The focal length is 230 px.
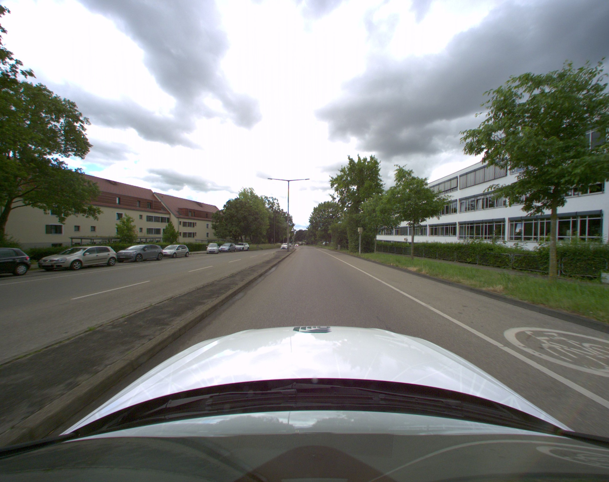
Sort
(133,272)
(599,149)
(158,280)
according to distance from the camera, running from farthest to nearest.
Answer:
(133,272), (158,280), (599,149)

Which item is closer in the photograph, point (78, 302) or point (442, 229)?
point (78, 302)

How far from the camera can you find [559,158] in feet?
19.1

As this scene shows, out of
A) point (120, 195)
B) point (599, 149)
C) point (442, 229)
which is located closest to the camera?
point (599, 149)

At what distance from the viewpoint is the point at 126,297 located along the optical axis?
21.8ft

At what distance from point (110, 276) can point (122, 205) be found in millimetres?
44877

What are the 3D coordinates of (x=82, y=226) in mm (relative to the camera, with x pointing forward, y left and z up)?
(38204, 37936, 2072)

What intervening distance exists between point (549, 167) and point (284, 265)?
12874 mm

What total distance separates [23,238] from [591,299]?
171 feet

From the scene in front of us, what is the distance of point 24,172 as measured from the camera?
1195cm

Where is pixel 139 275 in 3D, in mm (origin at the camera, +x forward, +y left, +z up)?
(11268, 8390, -1760)

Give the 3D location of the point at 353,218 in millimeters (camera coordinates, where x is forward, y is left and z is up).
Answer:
(27852, -5439, 2535)

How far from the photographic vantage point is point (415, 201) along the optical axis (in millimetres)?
14142

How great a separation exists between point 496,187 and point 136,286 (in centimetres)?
1310

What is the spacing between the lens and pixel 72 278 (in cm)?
1078

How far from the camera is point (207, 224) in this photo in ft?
233

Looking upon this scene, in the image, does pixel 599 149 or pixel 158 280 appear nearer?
pixel 599 149

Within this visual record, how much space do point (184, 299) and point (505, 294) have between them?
8.29 metres

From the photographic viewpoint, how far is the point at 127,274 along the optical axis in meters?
11.9

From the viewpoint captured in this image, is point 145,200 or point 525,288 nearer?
point 525,288

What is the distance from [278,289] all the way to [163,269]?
10.1 meters

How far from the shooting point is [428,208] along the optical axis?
45.3 feet

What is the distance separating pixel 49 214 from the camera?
1117 inches
